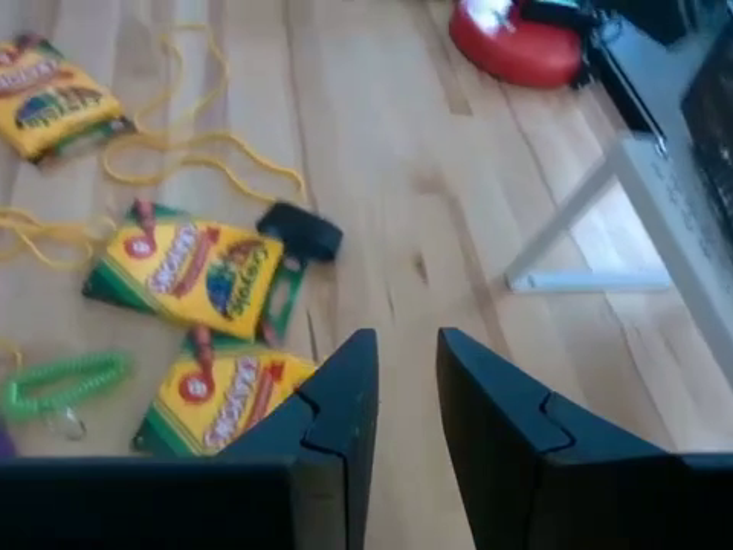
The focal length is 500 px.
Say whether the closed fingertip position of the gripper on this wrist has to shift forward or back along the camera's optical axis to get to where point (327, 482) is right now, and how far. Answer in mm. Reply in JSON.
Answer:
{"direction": "back", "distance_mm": 64}

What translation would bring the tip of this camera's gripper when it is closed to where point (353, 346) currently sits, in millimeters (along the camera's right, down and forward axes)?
(-14, -4, -14)

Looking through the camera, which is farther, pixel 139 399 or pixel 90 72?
pixel 90 72

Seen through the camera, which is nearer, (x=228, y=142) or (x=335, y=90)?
(x=228, y=142)

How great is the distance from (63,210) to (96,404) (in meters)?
0.13

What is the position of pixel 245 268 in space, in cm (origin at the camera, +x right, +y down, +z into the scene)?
(-7.5, -0.4, 30.8)

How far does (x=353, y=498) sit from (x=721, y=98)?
0.924ft

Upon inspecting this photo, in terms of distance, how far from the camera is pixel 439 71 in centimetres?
48.8

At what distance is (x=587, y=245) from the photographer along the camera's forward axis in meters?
0.41

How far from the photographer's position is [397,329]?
32.3cm

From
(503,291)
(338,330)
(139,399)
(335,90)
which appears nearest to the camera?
(139,399)

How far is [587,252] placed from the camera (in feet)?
1.32

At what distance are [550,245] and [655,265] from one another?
6.55 inches

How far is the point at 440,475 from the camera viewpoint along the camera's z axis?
0.921 ft

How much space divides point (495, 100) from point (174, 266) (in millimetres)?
350

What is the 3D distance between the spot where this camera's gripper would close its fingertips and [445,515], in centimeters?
19.9

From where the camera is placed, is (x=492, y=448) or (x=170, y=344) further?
(x=170, y=344)

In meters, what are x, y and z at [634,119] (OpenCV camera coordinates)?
(0.282, -0.163, 0.515)

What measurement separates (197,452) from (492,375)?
0.21 meters

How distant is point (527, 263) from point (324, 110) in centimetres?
21.0

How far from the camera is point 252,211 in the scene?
0.34 m

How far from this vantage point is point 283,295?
1.030 feet

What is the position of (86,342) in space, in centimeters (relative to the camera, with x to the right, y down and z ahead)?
(-15.3, 3.7, 27.0)

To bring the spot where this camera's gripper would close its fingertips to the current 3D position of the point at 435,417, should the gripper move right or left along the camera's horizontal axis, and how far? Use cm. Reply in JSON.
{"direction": "right", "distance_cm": 3.1}

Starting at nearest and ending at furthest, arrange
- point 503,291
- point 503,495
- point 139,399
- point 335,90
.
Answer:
point 503,495
point 139,399
point 503,291
point 335,90

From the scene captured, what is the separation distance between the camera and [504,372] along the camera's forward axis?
8.3 centimetres

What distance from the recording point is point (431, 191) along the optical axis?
397 millimetres
